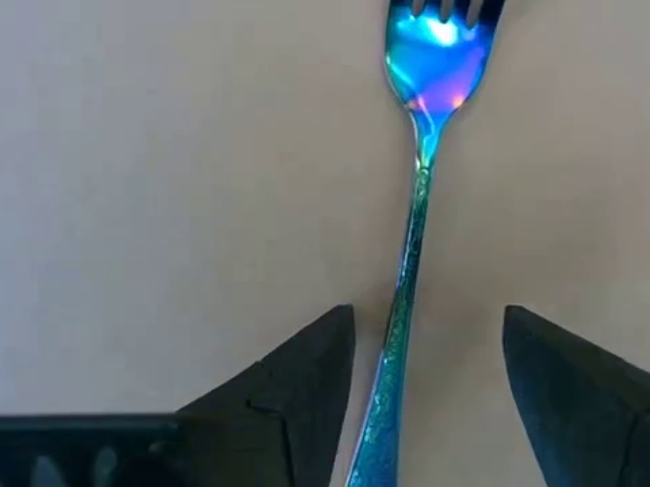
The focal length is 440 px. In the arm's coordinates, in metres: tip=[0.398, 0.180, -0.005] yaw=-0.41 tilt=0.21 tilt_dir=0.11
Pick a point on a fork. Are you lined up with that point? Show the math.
Fork: pixel (412, 230)
Where the gripper would land: (429, 323)
Error right in the image ≈ -0.007 m
Error up in the image ≈ 0.026 m
Image right, in the arm's axes = (cos(yaw), sin(yaw)) = (cos(-0.41), sin(-0.41)) = (0.917, -0.399)
Image up, in the arm's axes = (-sin(yaw), cos(yaw)) = (0.399, 0.917)
Move = error right * image right + error up * image up = -0.007 * (0.917, -0.399) + 0.026 * (0.399, 0.917) = (0.004, 0.027) m
New position = tip + move = (0.398, 0.180) + (0.004, 0.027) = (0.402, 0.207) m
Distance to move = sqrt(0.004^2 + 0.027^2) = 0.027 m
Lined up (within 0.02 m)? 0.027 >= 0.02, so no
